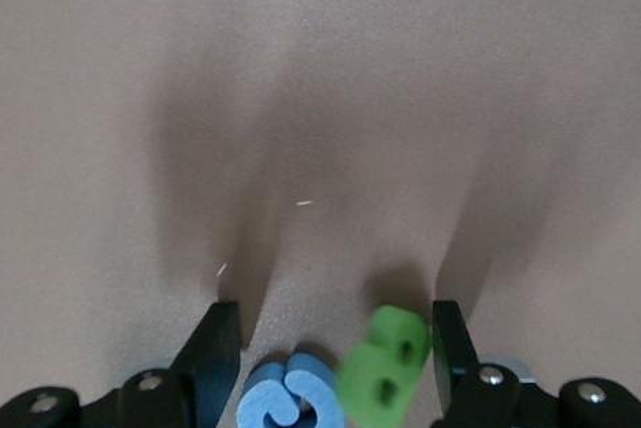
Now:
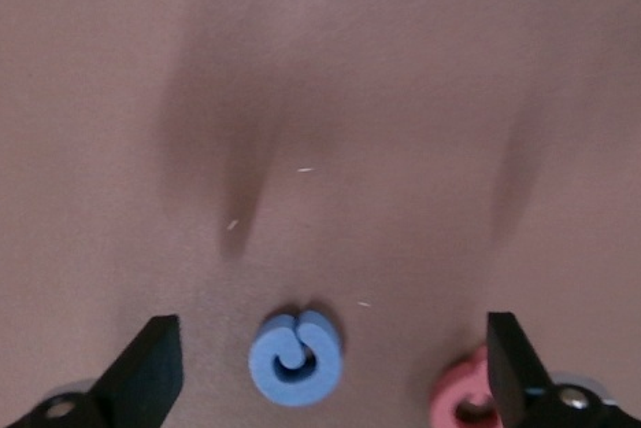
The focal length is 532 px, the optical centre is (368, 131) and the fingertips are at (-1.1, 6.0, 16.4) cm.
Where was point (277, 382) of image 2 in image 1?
out of view
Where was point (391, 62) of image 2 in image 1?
[399, 72]
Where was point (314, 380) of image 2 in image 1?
out of view
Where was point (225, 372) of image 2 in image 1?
out of view
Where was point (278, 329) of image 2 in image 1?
[264, 383]
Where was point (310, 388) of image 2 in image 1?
out of view
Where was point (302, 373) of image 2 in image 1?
out of view
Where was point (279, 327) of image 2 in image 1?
[264, 380]
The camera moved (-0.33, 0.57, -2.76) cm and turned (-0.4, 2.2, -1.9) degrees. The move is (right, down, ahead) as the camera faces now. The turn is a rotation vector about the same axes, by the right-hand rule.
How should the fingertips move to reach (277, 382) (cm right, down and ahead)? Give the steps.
Same point in image 1: out of view, so can't triangulate
Estimated depth ≈ 18.1 cm
Right of the camera = (x − centre x) × depth ÷ focal length = (277 − 368) × 18.1 ÷ 532 = -3.1 cm
Down from the camera = (y − centre y) × depth ÷ focal length = (382 − 131) × 18.1 ÷ 532 = 8.5 cm
From the fingertips = (right, down, depth) − fingertips = (-3.1, 8.5, 18.1) − (-1.1, 6.0, 16.4) = (-2.0, 2.5, 1.7) cm
Between the fingers? no
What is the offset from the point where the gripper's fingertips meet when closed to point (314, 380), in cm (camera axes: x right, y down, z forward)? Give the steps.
Same point in image 1: out of view, so can't triangulate
Estimated depth ≈ 18.1 cm
Right of the camera = (x − centre x) × depth ÷ focal length = (314 − 368) × 18.1 ÷ 532 = -1.8 cm
Down from the camera = (y − centre y) × depth ÷ focal length = (380 − 131) × 18.1 ÷ 532 = 8.5 cm
From the fingertips = (right, down, depth) − fingertips = (-1.8, 8.5, 18.1) − (-1.1, 6.0, 16.4) = (-0.7, 2.5, 1.7) cm
Between the fingers? no
